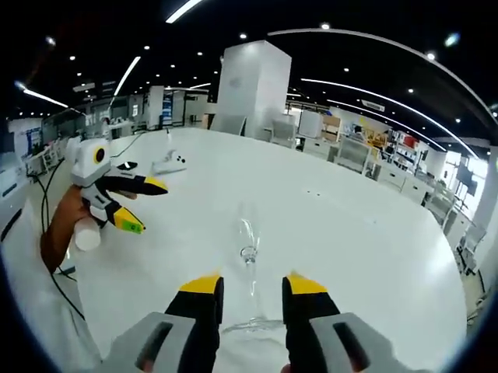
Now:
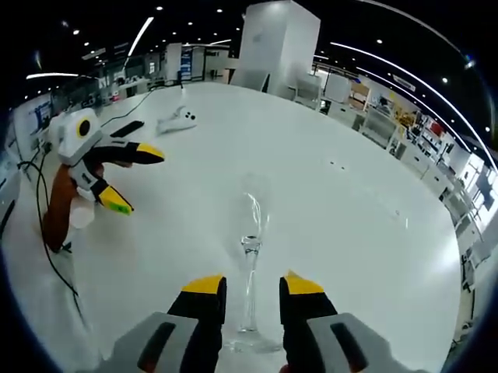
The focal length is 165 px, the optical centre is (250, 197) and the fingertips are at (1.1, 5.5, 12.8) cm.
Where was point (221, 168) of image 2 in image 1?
[213, 201]
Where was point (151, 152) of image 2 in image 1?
[156, 185]
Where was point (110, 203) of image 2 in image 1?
[124, 222]
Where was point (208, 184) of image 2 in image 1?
[203, 214]
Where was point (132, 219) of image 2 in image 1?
[137, 242]
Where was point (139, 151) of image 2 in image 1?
[146, 183]
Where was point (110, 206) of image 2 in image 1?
[123, 225]
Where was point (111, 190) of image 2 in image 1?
[125, 210]
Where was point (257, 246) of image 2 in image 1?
[254, 256]
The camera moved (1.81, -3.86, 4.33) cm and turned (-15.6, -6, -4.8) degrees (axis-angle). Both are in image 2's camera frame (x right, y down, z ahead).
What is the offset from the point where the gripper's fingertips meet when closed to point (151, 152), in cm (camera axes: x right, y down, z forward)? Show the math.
In image 1: (156, 185)
Lens distortion: too large to triangulate
Depth ≈ 20.8 cm
Right of the camera ≈ -14.9 cm
Down from the camera ≈ -6.7 cm
Offset = (right, down, depth) − fingertips = (-14.9, -6.7, 20.8) − (1.1, 5.5, 12.8) = (-16.0, -12.2, 8.0) cm
If I closed now, would that point be between the fingertips? no
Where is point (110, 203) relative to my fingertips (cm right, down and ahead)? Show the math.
In image 1: (124, 222)
Lens distortion: too large to triangulate
Depth ≈ 14.9 cm
Right of the camera ≈ -17.3 cm
Down from the camera ≈ 0.8 cm
Offset = (right, down, depth) − fingertips = (-17.3, 0.8, 14.9) − (1.1, 5.5, 12.8) = (-18.4, -4.7, 2.1) cm
If I closed now, would that point be between the fingertips? no
